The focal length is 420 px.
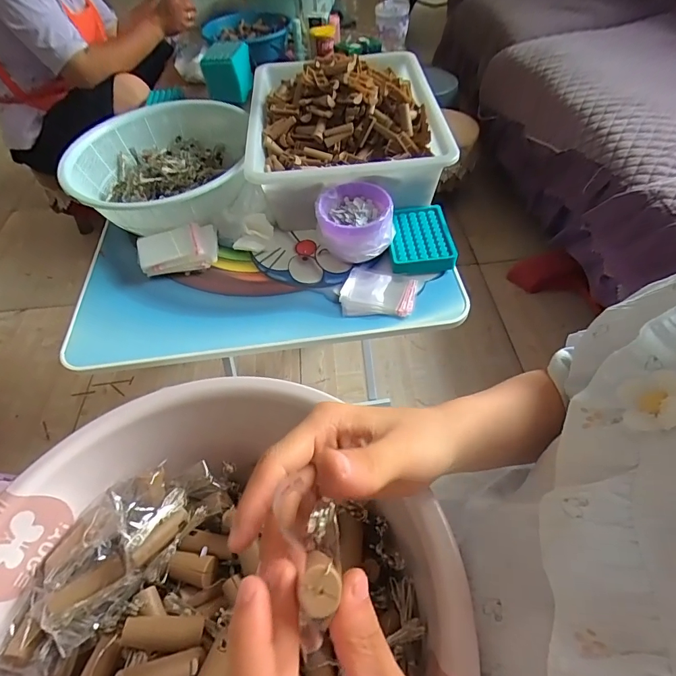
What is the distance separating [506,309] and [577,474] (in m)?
1.056

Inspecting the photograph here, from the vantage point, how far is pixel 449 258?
613 millimetres

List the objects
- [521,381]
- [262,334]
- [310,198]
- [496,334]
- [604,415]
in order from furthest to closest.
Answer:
[496,334] > [310,198] > [262,334] > [521,381] > [604,415]

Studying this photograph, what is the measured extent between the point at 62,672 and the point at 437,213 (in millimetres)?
683

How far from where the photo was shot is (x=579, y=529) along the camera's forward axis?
203mm

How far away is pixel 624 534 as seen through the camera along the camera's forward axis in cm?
19.2

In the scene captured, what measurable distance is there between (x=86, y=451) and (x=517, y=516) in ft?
1.045

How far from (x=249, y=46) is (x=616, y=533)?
4.021 feet

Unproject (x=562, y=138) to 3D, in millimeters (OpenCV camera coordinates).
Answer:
(564, -500, 1047)

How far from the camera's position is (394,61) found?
30.71 inches

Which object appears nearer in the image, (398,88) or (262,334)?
(262,334)

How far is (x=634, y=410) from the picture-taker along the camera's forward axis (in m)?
0.223

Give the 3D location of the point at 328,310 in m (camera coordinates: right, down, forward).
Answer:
(-0.014, -0.040, 0.610)

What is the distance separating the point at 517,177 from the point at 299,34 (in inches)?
29.48

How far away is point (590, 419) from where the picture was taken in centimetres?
24.4

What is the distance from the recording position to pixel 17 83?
1099mm

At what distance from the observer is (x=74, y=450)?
0.328 m

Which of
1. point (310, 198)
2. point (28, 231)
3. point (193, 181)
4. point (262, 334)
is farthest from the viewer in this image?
point (28, 231)

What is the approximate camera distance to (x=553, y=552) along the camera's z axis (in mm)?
208

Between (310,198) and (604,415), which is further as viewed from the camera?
(310,198)

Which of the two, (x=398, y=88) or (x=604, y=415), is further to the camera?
(x=398, y=88)

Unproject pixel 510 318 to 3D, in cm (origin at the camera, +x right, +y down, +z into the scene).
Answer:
(49.0, -5.5, 118.6)

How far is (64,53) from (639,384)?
51.84 inches
